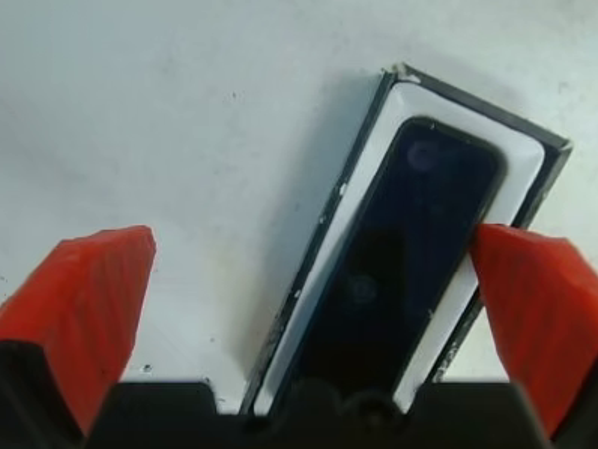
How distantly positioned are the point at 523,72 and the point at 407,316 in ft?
0.247

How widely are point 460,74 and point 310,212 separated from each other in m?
0.057

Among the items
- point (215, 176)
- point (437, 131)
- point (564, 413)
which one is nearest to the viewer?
point (564, 413)

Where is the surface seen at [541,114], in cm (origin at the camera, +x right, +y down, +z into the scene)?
(7.0, -3.1, 13.1)

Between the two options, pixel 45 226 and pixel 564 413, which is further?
pixel 45 226

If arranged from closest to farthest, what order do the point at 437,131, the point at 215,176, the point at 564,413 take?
the point at 564,413 < the point at 437,131 < the point at 215,176

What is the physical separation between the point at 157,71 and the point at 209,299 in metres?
0.069

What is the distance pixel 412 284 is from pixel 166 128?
8.3cm

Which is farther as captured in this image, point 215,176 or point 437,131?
point 215,176

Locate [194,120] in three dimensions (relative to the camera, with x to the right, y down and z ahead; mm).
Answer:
(-30, -30, 134)

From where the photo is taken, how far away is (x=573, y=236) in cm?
13.6

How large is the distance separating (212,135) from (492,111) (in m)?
0.076

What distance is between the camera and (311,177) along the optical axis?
13.6cm

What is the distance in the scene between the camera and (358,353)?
0.407 feet

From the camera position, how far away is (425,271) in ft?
0.394

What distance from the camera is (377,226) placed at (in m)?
0.119

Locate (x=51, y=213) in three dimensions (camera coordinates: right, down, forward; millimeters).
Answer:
(-76, -3, 140)

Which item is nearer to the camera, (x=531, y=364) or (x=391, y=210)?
(x=531, y=364)

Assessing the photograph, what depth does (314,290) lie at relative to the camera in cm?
12.3

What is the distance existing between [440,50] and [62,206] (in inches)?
4.71

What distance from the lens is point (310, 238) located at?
14.0 cm

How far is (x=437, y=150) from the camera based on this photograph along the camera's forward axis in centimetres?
11.6

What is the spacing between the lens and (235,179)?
0.137 m
